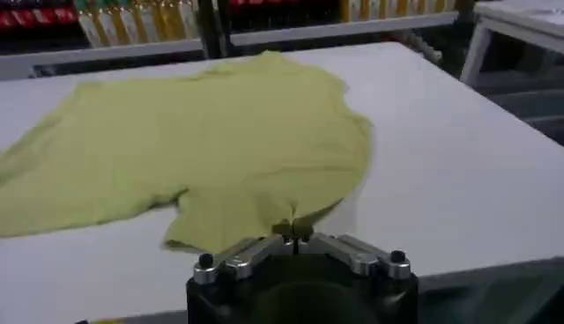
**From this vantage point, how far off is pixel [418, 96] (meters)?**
0.474

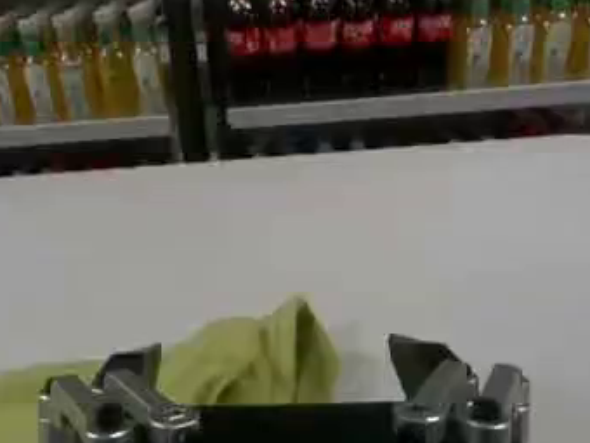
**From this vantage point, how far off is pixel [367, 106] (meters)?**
1.109

